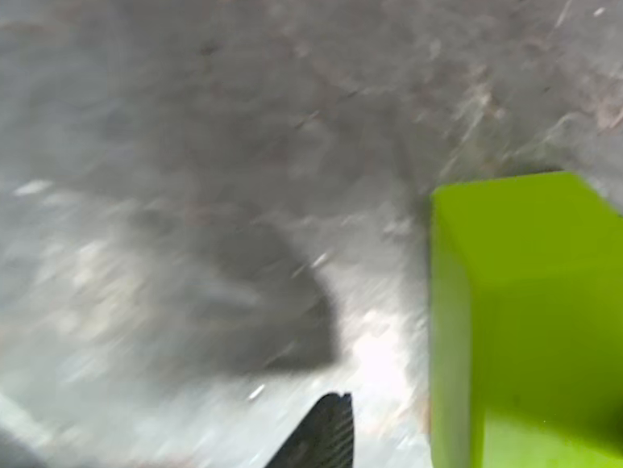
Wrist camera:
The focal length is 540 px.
The distance between the lens and point column 493, row 268 is 7.7 cm.
The estimated distance from point column 190, row 329 to the upright green block located at column 536, row 373 is 5.8 cm.
Looking through the camera, the upright green block located at column 536, row 373 is about 8.1 cm away.
Point column 144, row 245 appears at a camera distance of 9.8 cm.
The camera is separated from point column 93, row 56 by 8.5 cm.
From the viewpoint of this photo, point column 363, row 152 is 9.3 cm away.
The camera sees point column 176, row 91 at a depth of 8.8 cm.
distance from point column 321, row 221 to point column 363, row 152 is roughly 1.3 cm
